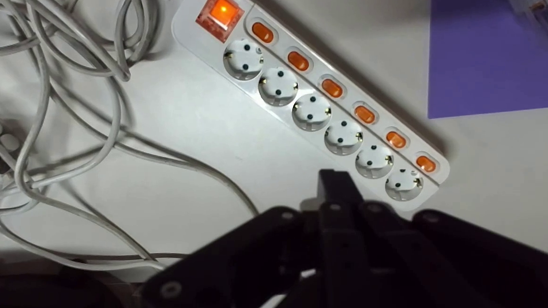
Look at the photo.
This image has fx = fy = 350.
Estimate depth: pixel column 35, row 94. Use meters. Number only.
0.412
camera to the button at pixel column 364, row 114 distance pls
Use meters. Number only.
0.344
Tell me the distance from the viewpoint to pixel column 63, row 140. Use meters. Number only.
0.434
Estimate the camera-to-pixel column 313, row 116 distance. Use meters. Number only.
0.366
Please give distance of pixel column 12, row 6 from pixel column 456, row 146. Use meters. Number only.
0.497
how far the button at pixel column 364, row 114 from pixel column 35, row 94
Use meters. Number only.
0.382
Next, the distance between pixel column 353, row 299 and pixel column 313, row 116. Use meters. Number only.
0.301
